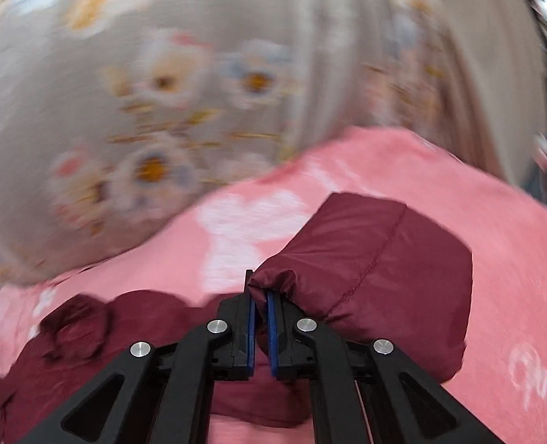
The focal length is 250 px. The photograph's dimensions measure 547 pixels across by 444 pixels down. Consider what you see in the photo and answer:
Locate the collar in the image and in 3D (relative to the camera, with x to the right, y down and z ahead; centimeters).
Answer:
[75, 324], at (-40.1, 21.5, 35.0)

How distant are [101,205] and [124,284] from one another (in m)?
0.183

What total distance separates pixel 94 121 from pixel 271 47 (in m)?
0.400

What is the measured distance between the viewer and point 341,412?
4.0cm

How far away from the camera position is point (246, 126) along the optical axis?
52.4cm

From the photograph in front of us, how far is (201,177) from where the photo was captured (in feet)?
1.857

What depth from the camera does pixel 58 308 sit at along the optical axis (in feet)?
1.118

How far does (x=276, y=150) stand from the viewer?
576mm

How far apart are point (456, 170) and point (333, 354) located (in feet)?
1.761

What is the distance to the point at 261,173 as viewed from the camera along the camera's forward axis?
0.600 m

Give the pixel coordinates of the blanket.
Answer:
(517, 268)

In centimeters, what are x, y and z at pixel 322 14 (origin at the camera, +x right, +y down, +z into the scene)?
(12.3, -47.4, 40.8)

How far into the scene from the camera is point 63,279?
19.72 inches

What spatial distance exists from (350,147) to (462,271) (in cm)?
47.8

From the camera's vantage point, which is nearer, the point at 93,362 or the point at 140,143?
the point at 93,362

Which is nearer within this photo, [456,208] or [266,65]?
[456,208]

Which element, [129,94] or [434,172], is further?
[434,172]

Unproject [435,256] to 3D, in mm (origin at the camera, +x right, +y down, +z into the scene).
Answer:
(122, 26, 155)

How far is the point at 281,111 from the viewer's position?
52.4 centimetres
